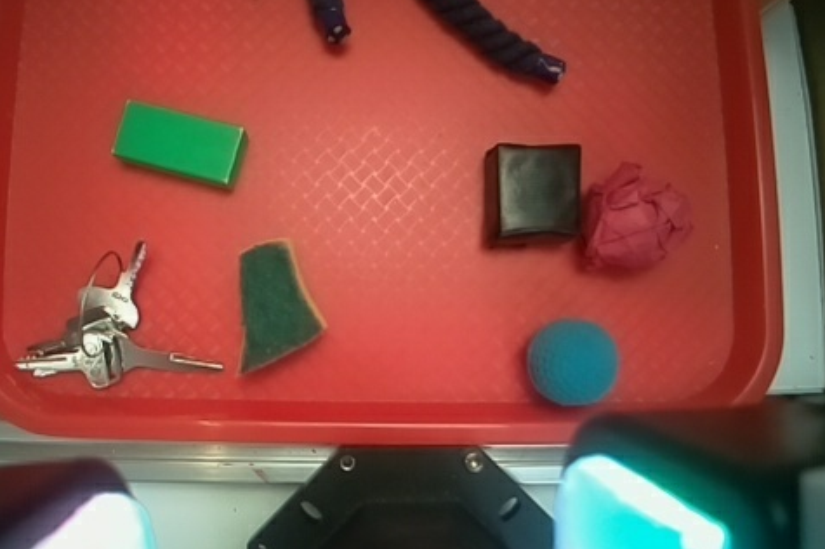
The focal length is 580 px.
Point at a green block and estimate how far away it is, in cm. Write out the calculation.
Position in the image: (183, 146)
Edges: (118, 128), (239, 159)
Apparent size = sqrt((239 - 118)^2 + (159 - 128)^2) = 125 px
True size: about 6.8 cm
Depth = focal length * true size / apparent size = 580 * 6.8 / 125 = 31.6 cm
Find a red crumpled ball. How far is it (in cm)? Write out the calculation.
Position in the image: (631, 216)
Edges: (636, 164), (636, 271)
Apparent size = 271 - 164 = 107 px
True size: about 5.5 cm
Depth = focal length * true size / apparent size = 580 * 5.5 / 107 = 29.8 cm
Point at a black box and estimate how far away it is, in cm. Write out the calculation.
Position in the image: (532, 193)
Edges: (485, 195), (580, 195)
Apparent size = 580 - 485 = 95 px
True size: about 4.8 cm
Depth = focal length * true size / apparent size = 580 * 4.8 / 95 = 29.3 cm
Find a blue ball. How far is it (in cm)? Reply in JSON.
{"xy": [574, 360], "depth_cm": 28.1}
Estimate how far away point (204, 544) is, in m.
0.291
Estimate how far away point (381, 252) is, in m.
0.303
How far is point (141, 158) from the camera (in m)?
0.297
